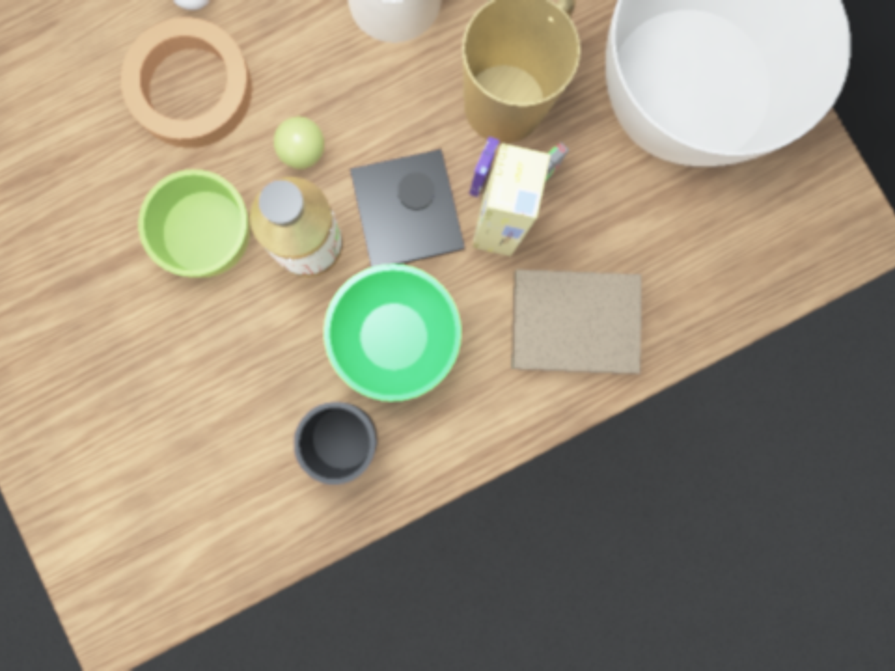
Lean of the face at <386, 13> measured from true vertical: 1°
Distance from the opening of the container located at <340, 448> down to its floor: 6.8 cm
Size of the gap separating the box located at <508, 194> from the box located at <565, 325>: 1.5 cm
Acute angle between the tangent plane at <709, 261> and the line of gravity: 90°
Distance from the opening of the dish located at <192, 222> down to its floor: 3.4 cm
